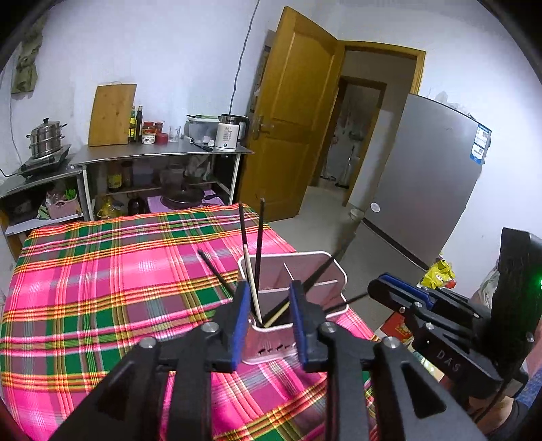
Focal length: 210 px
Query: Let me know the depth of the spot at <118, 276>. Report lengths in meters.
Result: Maybe 0.324 m.
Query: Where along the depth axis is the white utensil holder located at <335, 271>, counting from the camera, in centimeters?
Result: It's 30.1 cm away.
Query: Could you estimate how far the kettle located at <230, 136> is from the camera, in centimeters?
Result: The depth is 119.7 cm.
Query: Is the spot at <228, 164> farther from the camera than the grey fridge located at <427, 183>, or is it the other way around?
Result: The spot at <228, 164> lies farther out.
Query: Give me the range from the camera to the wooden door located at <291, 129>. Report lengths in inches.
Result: I'd estimate 61.5 in.
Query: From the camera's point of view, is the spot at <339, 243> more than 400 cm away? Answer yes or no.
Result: no
